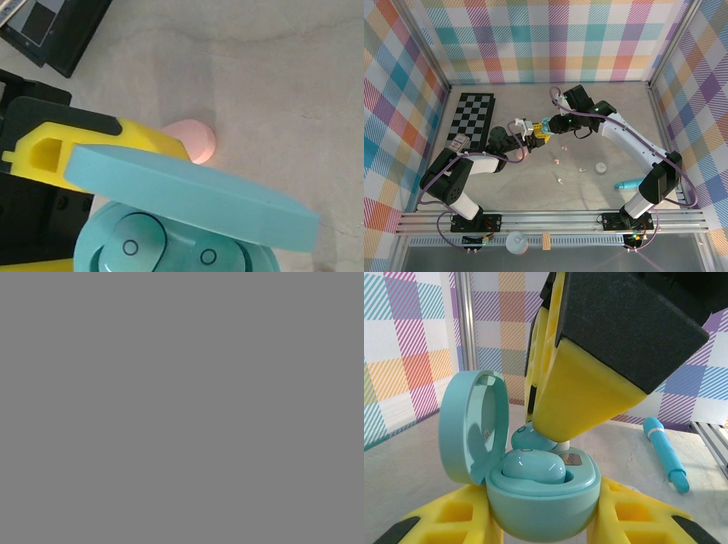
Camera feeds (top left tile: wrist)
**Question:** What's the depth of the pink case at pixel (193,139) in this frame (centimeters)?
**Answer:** approx. 32.8 centimeters

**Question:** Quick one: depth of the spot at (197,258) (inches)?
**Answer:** approx. 3.6 inches

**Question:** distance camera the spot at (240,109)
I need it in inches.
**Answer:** approx. 13.4 inches

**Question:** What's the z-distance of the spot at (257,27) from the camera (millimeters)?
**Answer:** approx. 345 millimeters

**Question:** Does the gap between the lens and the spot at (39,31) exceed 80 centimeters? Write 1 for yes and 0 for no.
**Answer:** 0

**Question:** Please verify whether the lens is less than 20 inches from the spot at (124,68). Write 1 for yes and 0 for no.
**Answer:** 1

